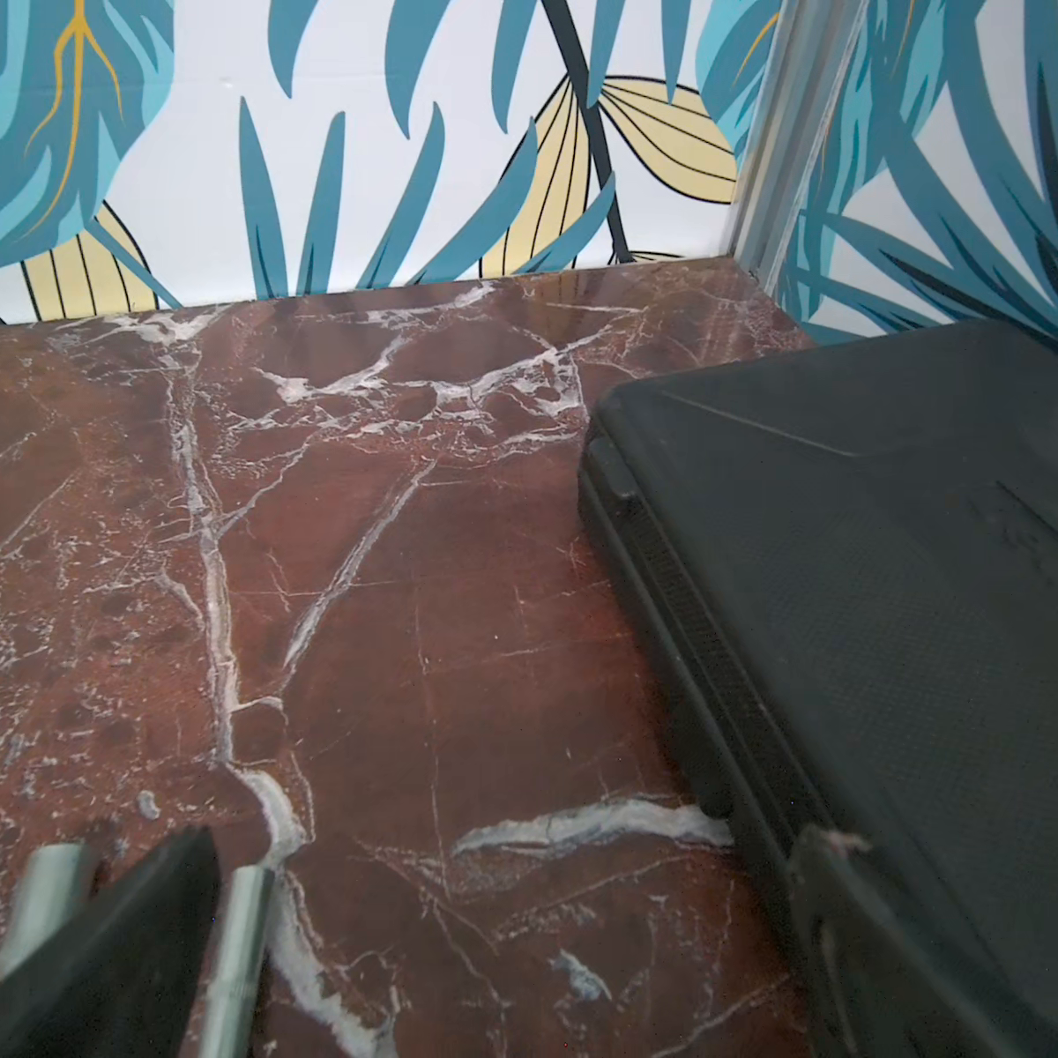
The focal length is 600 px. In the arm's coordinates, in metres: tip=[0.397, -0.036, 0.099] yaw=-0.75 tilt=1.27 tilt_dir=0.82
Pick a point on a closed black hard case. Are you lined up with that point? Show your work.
Closed black hard case: pixel (990, 686)
Going straight down, the gripper lands at: (494, 985)
Error right in the picture ≈ 0.118 m
Error up in the picture ≈ 0.045 m
Picture right, in the arm's axes = (cos(yaw), sin(yaw)) = (cos(-0.75), sin(-0.75)) = (0.732, -0.682)
Picture up, in the arm's axes = (-sin(yaw), cos(yaw)) = (0.682, 0.732)
Move = error right × picture right + error up × picture up = 0.118 × (0.732, -0.682) + 0.045 × (0.682, 0.732) = (0.117, -0.048) m
Target = tip + move = (0.397, -0.036) + (0.117, -0.048) = (0.514, -0.084) m
Length of the move = √(0.117² + (-0.048)²) = 0.126 m
Lined up (within 0.02 m)? 0.126 ≥ 0.02, so no
